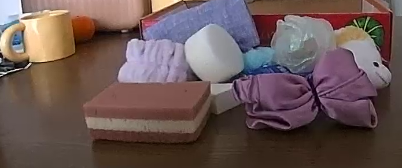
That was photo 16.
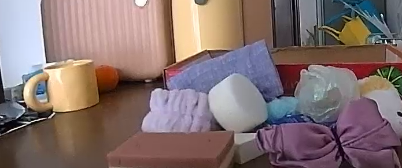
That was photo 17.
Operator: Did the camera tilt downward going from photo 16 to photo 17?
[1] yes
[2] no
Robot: [2] no
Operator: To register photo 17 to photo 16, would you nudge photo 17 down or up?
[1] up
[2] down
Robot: [1] up
